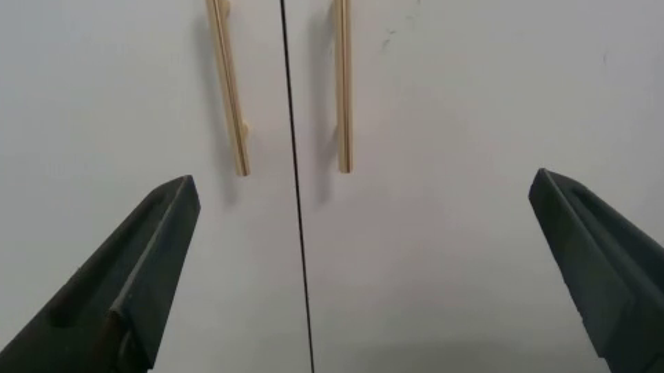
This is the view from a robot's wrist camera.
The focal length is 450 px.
Depth-wise, of pixel <412, 169> and pixel <40, 59>, the nearer is pixel <40, 59>.
distance from pixel <35, 157> to pixel <316, 364> is roughly 35.5 cm
Of pixel <316, 364> and pixel <207, 251>, the lower depth value goes to pixel <207, 251>.
Pixel <35, 157> is at a depth of 33.8 cm.
